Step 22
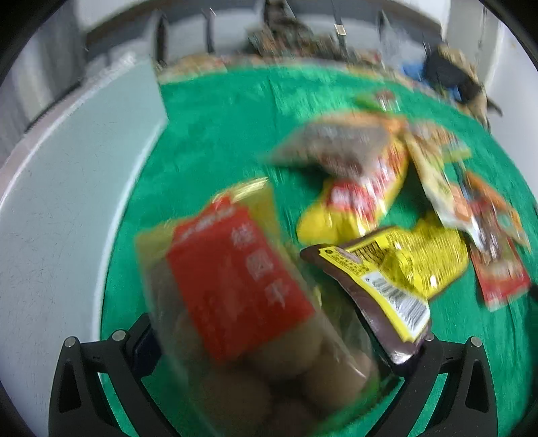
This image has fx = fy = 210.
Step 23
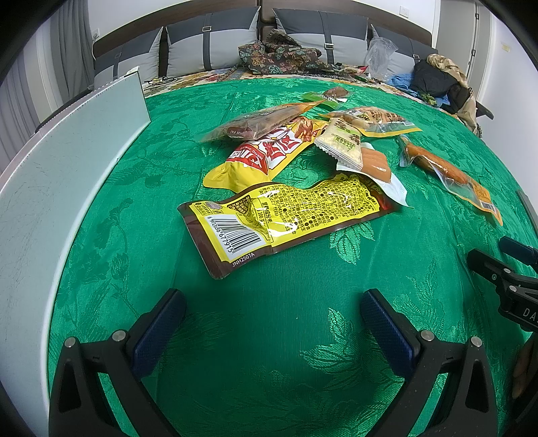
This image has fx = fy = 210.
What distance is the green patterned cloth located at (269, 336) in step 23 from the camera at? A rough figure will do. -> Approximately 10 cm.
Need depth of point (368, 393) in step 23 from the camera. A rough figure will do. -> Approximately 8 cm.
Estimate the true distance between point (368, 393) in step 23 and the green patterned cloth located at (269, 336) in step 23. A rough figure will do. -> Approximately 7 cm.
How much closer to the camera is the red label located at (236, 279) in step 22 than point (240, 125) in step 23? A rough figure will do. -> 11 cm.
